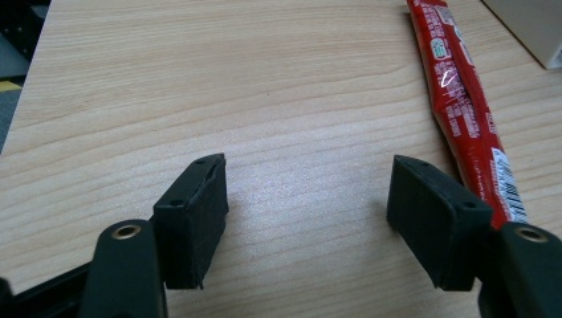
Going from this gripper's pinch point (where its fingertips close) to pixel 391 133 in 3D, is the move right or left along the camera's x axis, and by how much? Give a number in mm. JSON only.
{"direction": "right", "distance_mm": 39}

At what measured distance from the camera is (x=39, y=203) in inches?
4.33

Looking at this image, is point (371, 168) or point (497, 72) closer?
point (371, 168)

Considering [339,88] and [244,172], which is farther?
[339,88]

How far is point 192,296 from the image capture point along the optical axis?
0.094m

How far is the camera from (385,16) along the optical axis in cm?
16.8

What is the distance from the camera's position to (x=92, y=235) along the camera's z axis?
4.10 inches

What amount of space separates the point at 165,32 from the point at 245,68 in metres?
0.055

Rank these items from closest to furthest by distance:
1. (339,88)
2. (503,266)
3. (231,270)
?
1. (503,266)
2. (231,270)
3. (339,88)

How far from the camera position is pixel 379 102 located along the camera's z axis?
0.445 feet

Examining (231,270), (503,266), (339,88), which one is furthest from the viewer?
(339,88)

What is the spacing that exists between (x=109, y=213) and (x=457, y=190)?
11.5 cm

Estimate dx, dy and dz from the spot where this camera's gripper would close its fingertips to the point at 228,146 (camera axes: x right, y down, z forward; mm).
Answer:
(-32, -13, 9)

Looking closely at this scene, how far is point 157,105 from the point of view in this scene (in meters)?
0.134

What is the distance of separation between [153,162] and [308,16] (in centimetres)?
12.0

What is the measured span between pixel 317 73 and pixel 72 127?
0.383 ft

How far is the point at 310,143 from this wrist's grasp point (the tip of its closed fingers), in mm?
18

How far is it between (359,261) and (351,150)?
0.149ft

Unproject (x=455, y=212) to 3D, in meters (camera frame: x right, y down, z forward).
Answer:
(0.037, 0.011, 0.061)

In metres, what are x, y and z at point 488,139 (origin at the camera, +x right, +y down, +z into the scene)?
(0.080, -0.008, 0.110)

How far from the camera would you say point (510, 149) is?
0.405ft

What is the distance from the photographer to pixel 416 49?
0.506ft

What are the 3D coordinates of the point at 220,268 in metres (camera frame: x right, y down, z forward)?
(-0.021, 0.038, 0.099)

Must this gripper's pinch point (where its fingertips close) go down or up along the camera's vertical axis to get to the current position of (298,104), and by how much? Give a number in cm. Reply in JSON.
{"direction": "up", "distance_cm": 3.3}

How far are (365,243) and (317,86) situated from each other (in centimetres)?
7.6

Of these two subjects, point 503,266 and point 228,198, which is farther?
point 228,198

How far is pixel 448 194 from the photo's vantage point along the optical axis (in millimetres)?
66
